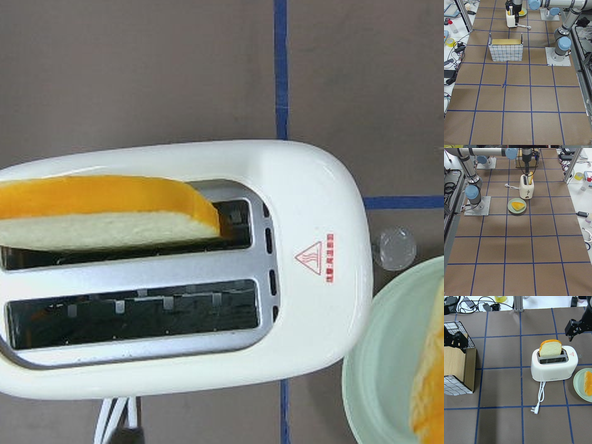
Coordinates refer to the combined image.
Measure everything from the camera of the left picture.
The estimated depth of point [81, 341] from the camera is 32.1 centimetres.
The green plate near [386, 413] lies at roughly 46.0 centimetres from the camera.
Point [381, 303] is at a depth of 44.3 centimetres.
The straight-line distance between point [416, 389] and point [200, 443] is 17.9 centimetres.
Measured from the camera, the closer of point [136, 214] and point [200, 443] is point [136, 214].
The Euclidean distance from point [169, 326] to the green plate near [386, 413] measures 22.9 centimetres.
